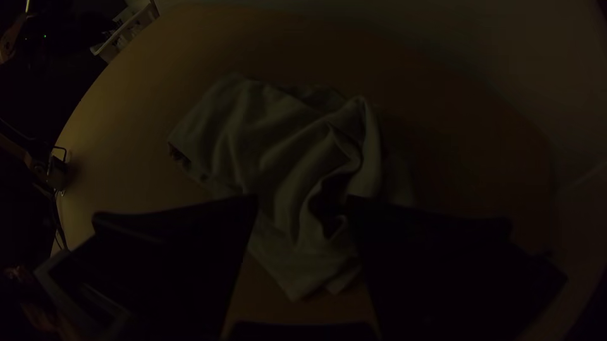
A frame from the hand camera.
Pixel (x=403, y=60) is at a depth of 32.4 centimetres.
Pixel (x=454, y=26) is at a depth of 26.5 centimetres.
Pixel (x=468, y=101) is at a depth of 27.5 centimetres.
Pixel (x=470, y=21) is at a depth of 23.5 centimetres.
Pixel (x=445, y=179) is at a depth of 22.8 centimetres.
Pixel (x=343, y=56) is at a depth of 33.7 centimetres.
